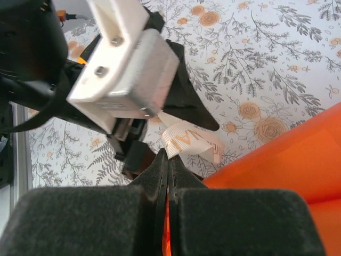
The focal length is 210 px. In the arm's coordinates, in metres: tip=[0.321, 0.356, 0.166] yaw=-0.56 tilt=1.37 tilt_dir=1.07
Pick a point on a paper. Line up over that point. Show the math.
Paper: pixel (287, 154)
Going straight down, the gripper lands at: (200, 193)
Offset right in the picture ≈ 0.089 m
Offset up in the picture ≈ 0.009 m
Picture right, in the arm's axes = (cos(yaw), sin(yaw)) = (cos(-0.56), sin(-0.56)) = (0.847, -0.531)
Picture up, in the arm's axes = (-sin(yaw), cos(yaw)) = (0.531, 0.847)
Move = offset right * picture right + offset up * picture up = 0.089 * (0.847, -0.531) + 0.009 * (0.531, 0.847) = (0.080, -0.040) m
Target = tip + move = (0.321, 0.356) + (0.080, -0.040) = (0.401, 0.316) m
Length of the move = sqrt(0.080^2 + (-0.040)^2) = 0.089 m
Lined up already (within 0.02 m)? 0.089 >= 0.02, so no
